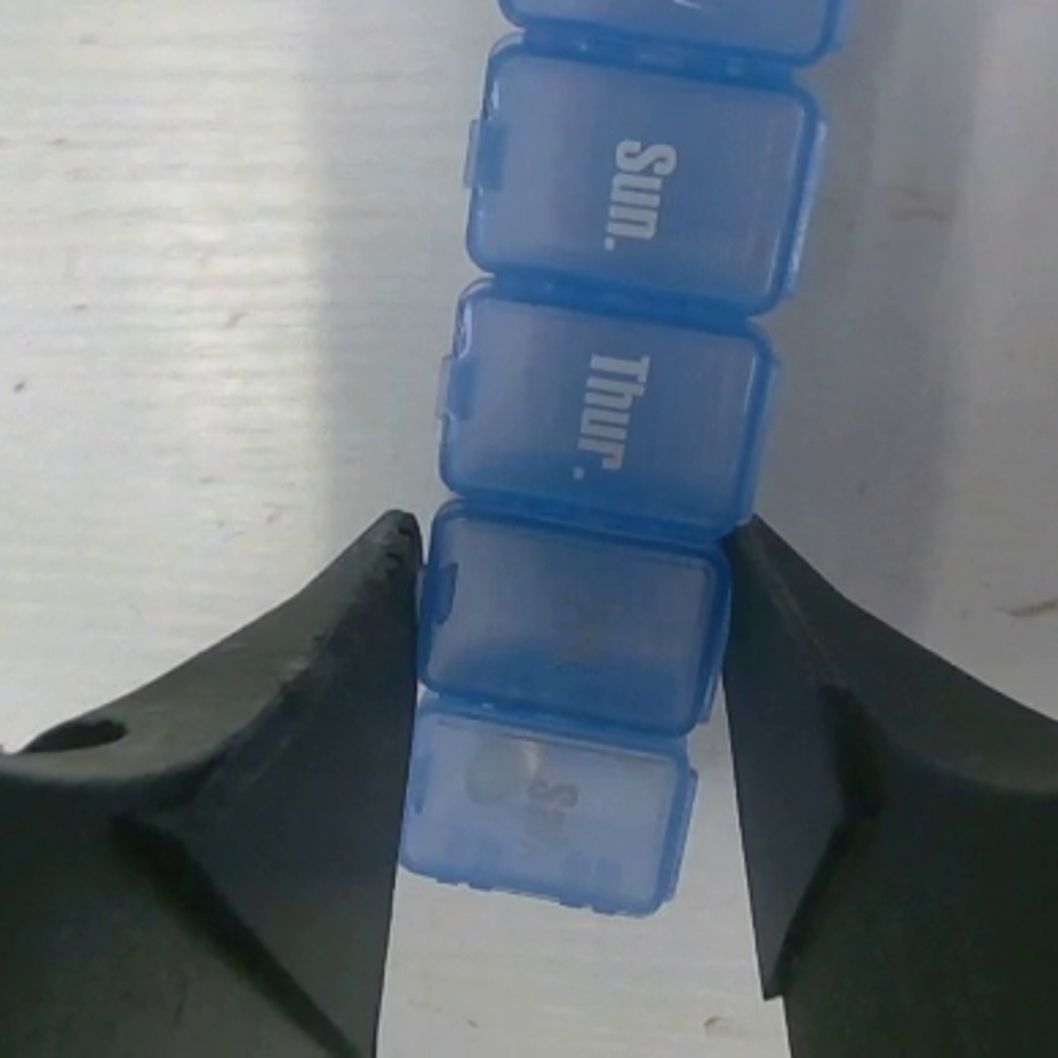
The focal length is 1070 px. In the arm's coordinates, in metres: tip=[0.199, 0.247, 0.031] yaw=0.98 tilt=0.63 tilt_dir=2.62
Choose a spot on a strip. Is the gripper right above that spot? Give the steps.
Strip: pixel (623, 404)
Spot straight below the gripper: (574, 536)
Gap right in the image ≈ 0.007 m
Gap up in the image ≈ 0.022 m
Image right, in the arm's axes = (cos(yaw), sin(yaw)) = (cos(0.98), sin(0.98)) = (0.557, 0.830)
Image up, in the arm's axes = (-sin(yaw), cos(yaw)) = (-0.830, 0.557)
Move = gap right × image right + gap up × image up = 0.007 × (0.557, 0.830) + 0.022 × (-0.830, 0.557) = (-0.014, 0.018) m
New position = tip + move = (0.199, 0.247) + (-0.014, 0.018) = (0.185, 0.265) m
Length of the move = √((-0.014)² + 0.018²) = 0.023 m
Lined up (within 0.02 m)? 0.023 ≥ 0.02, so no
